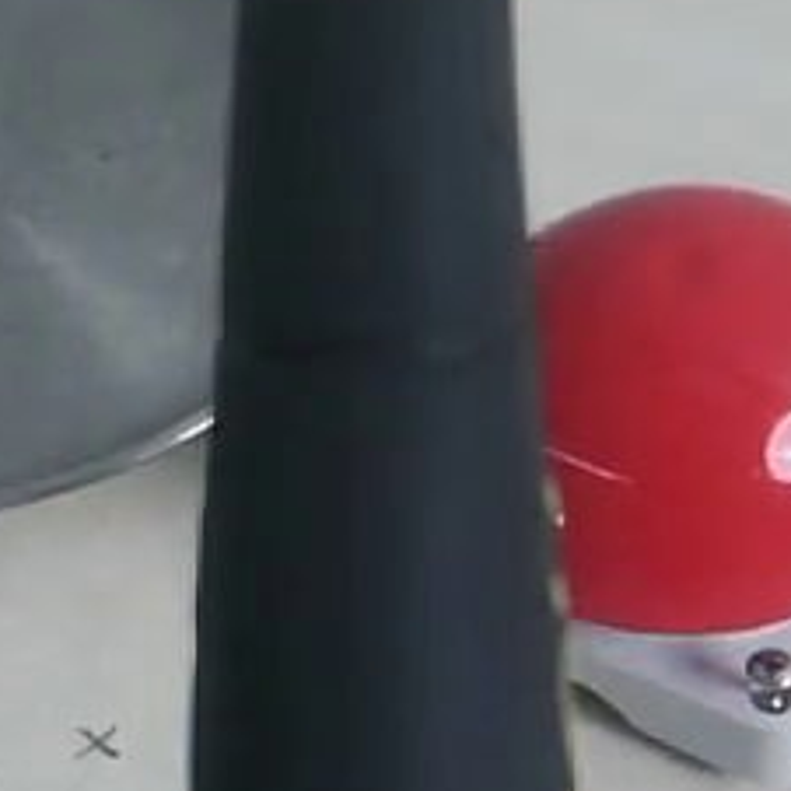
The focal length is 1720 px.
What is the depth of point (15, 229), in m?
0.40
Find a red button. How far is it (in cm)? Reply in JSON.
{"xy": [754, 425], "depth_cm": 27.3}
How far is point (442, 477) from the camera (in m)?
0.09
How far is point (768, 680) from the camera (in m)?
0.28
